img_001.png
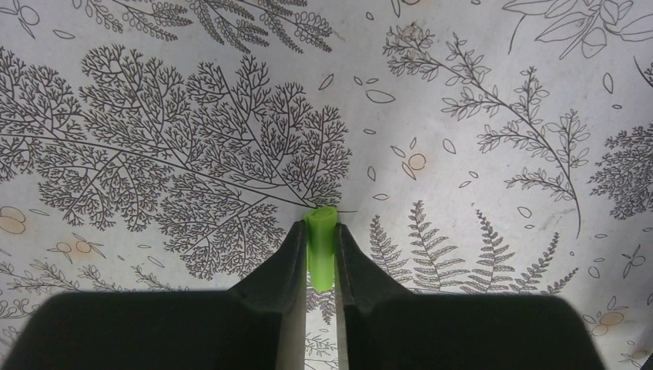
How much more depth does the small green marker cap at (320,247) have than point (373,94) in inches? 0.9 in.
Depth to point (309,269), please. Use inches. 6.1 in.
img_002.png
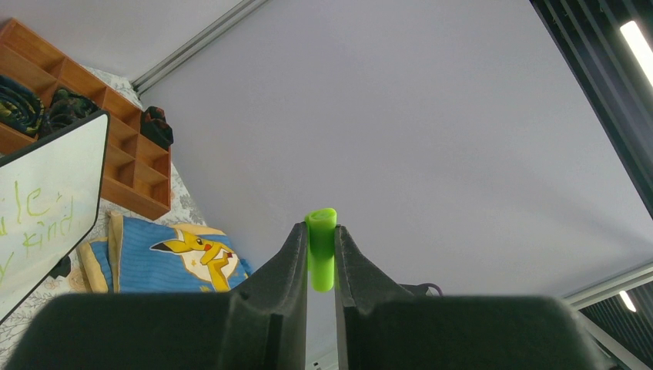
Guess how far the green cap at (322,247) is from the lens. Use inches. 5.2 in.
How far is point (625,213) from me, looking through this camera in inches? 29.4 in.
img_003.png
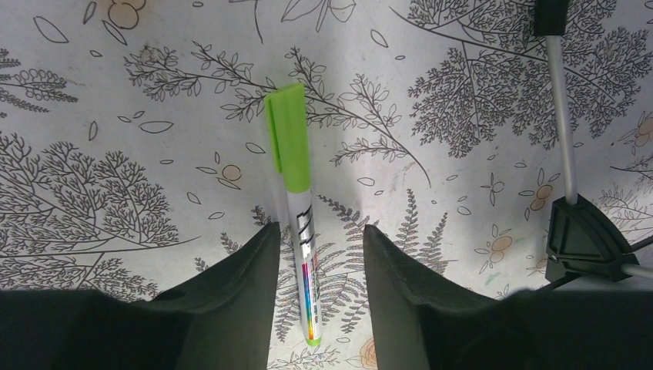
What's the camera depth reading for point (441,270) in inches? 7.5 in.
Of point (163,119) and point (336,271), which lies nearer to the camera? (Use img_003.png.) Point (163,119).
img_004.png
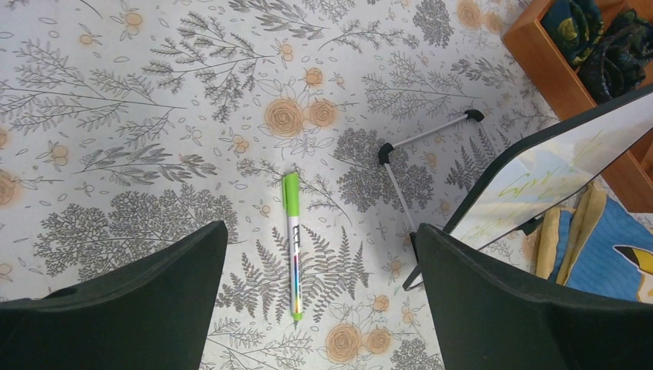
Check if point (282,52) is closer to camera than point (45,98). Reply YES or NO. NO.
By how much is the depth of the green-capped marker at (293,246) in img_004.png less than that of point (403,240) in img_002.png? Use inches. 20.7 in.
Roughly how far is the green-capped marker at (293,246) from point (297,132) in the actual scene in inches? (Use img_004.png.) 4.5 in.
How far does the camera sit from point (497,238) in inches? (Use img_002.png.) 31.5 in.
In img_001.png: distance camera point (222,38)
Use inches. 4.5 in.
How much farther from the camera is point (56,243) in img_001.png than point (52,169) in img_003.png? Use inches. 1.4 in.
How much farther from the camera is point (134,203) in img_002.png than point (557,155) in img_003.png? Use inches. 18.9 in.
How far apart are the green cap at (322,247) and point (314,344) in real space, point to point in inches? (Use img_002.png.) 35.0 in.
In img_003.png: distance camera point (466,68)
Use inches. 5.3 in.
